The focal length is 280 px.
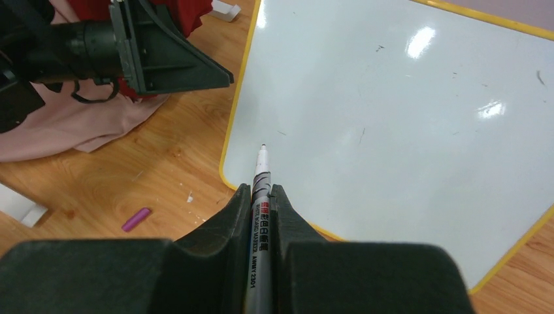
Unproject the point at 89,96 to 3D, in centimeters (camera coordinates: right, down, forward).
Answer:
(-28.3, -9.0, 42.7)

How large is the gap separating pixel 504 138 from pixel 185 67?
1.002ft

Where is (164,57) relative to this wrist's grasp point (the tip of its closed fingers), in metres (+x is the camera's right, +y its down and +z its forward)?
(-0.095, -0.110, 0.109)

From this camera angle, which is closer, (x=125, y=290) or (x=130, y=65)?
(x=125, y=290)

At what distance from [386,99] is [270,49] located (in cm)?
13.3

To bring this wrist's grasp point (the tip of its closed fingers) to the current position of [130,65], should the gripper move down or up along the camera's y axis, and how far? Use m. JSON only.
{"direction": "up", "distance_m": 0.101}

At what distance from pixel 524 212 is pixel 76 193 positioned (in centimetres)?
56.3

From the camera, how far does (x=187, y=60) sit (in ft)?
0.87

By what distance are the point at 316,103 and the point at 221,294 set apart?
267 millimetres

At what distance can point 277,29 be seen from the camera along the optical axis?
29.4 cm

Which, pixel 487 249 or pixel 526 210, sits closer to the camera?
pixel 526 210

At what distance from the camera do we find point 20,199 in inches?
15.47

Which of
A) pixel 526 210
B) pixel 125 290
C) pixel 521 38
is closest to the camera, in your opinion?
pixel 125 290

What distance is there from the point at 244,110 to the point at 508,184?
287mm

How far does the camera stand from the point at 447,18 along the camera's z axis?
246mm

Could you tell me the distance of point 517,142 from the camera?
25.5 cm

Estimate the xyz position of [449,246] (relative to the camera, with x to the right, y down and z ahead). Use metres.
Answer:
(0.197, 0.103, 0.313)

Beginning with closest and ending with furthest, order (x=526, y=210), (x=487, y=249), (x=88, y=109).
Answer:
(x=526, y=210), (x=487, y=249), (x=88, y=109)

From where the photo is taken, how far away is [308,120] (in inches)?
12.51

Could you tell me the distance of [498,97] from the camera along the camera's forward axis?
0.25m

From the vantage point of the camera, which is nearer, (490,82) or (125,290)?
(125,290)

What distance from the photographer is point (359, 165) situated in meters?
0.32

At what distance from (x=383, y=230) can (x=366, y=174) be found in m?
0.07

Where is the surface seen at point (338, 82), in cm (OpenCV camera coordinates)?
(6.7, -7.6, 29.3)

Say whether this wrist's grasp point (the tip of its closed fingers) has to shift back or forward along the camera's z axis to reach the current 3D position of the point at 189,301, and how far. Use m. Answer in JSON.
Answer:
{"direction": "back", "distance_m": 0.099}

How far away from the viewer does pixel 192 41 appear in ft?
1.85

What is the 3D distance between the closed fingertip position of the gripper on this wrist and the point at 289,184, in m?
0.21
